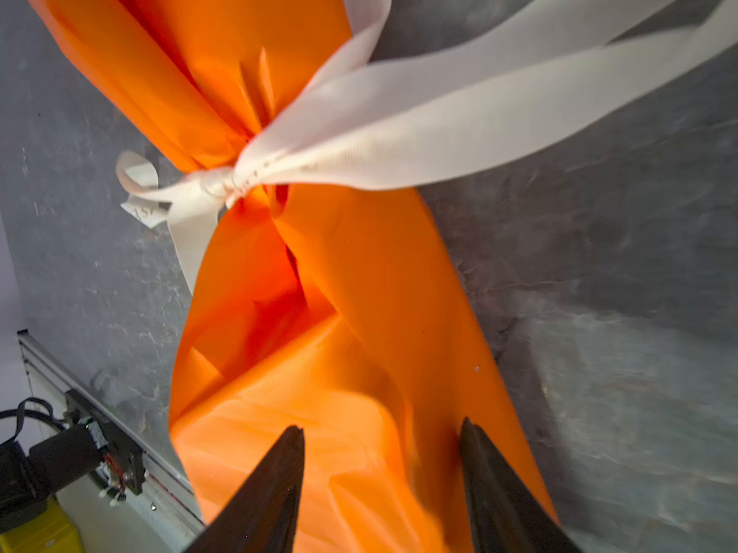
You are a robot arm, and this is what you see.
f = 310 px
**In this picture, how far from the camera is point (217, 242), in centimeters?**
About 12.8 centimeters.

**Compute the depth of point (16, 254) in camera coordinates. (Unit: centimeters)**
About 51.0 centimeters.

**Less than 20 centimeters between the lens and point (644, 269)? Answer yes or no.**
Yes.

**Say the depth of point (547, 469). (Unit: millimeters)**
About 146 millimeters.

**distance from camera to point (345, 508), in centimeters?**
About 11.3 centimeters.

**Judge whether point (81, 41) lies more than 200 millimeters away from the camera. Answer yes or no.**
No.

